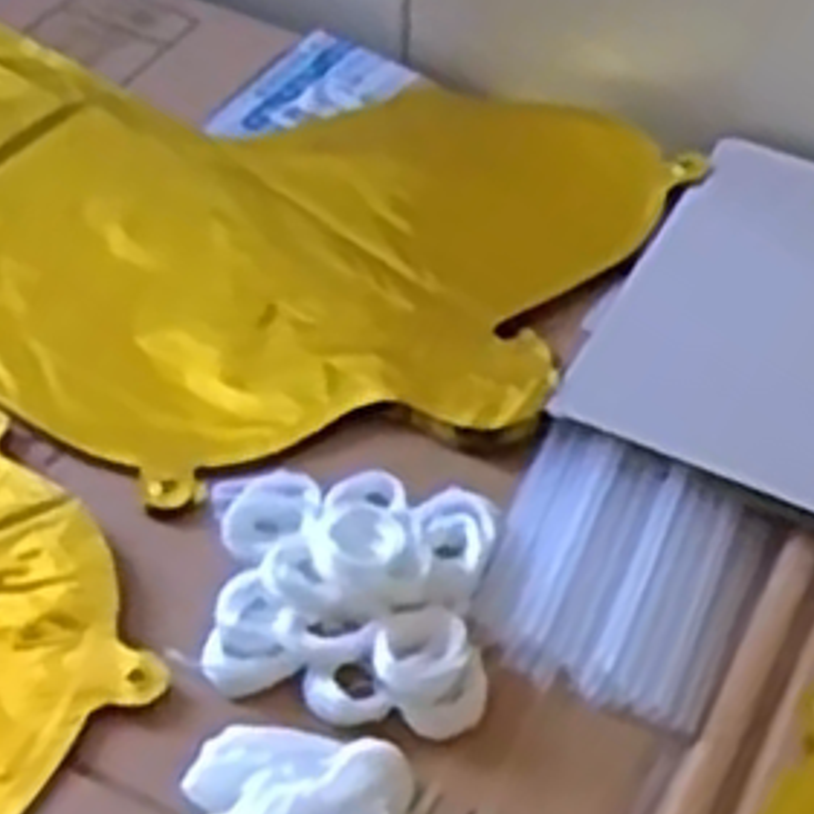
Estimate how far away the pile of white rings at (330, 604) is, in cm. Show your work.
Opposite edges: (199, 656), (483, 658)
Actual size ≈ 7.9 cm
Size in the image = √((483 − 199)² + (658 − 656)²) = 284 px
Focal length ≈ 1790 px
Distance = focal length × actual size / size in the image = 1790 × 7.9 / 284 = 49.8 cm
